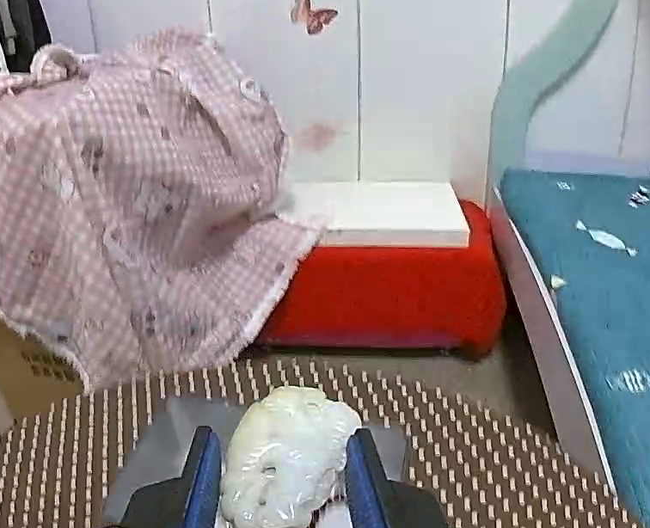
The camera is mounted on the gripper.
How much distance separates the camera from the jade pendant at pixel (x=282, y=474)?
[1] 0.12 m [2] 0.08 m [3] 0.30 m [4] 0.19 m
1
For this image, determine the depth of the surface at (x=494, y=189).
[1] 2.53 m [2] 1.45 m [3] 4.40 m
2
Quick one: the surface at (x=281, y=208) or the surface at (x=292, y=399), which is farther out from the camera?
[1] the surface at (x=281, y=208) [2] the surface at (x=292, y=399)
1
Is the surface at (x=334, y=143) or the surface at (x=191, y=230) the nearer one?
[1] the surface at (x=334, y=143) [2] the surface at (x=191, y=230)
2
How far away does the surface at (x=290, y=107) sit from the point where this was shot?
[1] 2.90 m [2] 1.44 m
2
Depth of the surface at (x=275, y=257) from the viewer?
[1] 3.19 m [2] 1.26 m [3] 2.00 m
2
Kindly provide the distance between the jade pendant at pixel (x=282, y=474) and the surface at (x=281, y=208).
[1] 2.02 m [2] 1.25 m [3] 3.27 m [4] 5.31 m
2
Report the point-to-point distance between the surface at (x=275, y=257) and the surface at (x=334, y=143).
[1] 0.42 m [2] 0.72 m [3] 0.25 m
1
